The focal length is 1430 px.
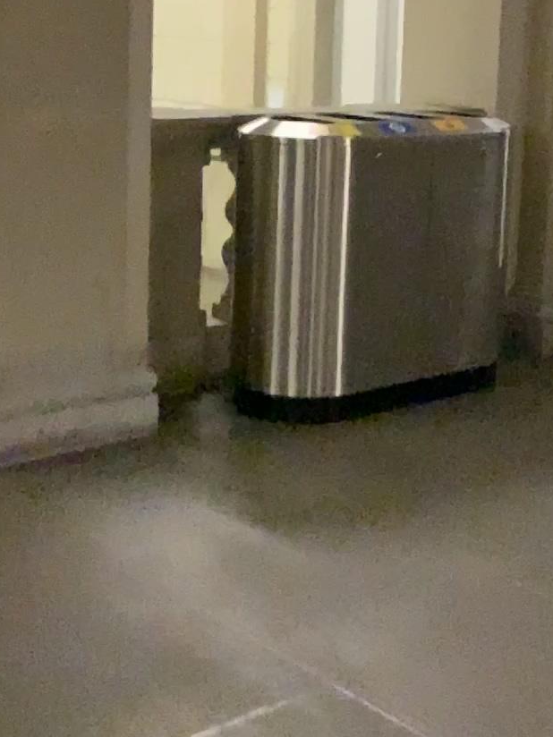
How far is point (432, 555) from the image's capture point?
3834 millimetres

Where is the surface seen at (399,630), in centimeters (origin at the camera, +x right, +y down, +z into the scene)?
(28, 59, 340)

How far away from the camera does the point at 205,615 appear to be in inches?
135

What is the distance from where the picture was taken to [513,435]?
4923 millimetres

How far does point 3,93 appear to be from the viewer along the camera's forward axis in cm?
418

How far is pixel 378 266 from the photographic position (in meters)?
4.96

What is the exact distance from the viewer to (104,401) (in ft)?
15.1

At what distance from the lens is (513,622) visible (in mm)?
3444

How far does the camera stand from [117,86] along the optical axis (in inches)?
175

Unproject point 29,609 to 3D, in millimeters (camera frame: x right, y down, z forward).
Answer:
(-572, 554, 3432)

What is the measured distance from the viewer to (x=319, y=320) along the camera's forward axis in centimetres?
477
